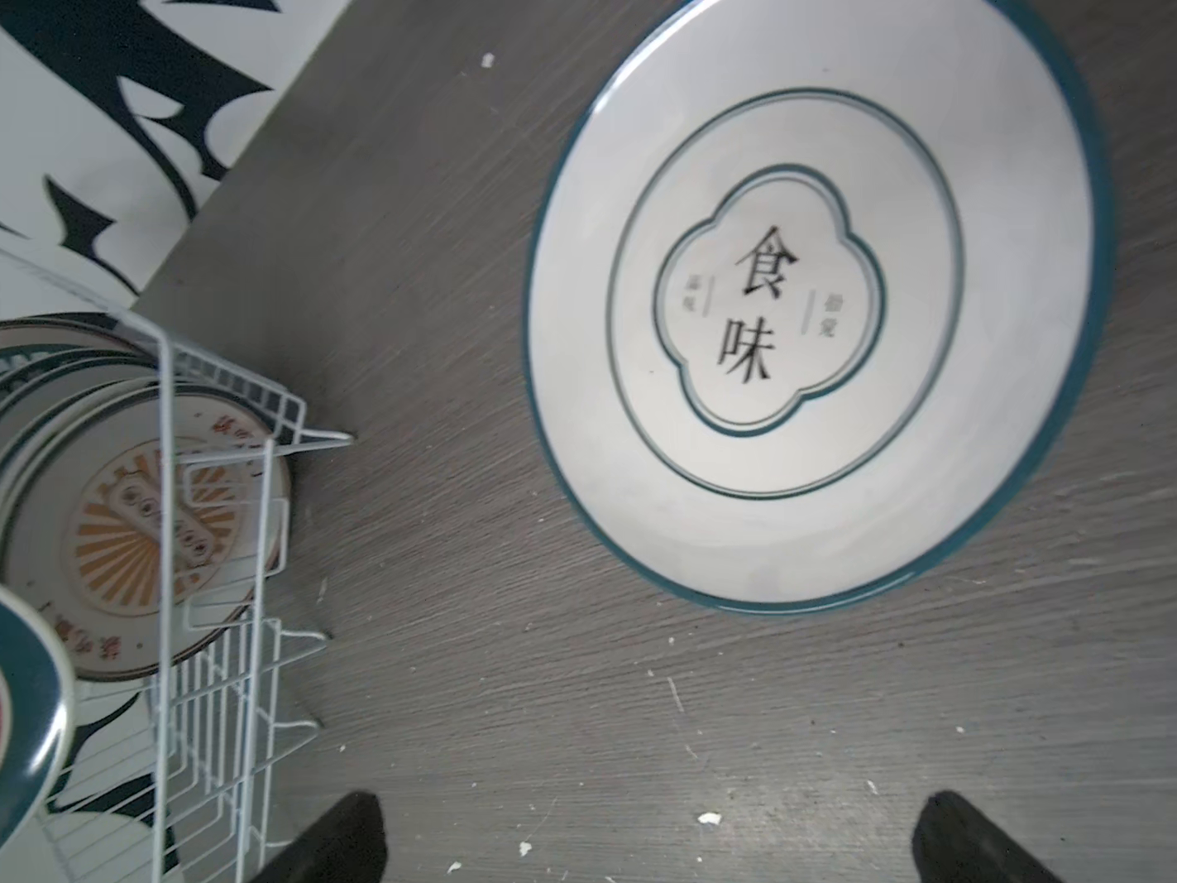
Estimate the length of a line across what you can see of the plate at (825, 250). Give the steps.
Actual size ≈ 20.7 cm
Edge pixels: (526, 306), (1105, 306)
Apparent size = 1105 - 526 = 579 px
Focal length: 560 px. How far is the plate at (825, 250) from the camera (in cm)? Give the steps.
Depth = focal length · actual size / apparent size = 560 · 20.7 / 579 = 20.0 cm
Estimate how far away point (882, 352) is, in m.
0.193
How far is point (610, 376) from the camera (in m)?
0.246
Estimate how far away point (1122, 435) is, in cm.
17.9
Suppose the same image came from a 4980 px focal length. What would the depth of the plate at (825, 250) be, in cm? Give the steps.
Depth = focal length · actual size / apparent size = 4980 · 20.7 / 579 = 178.0 cm
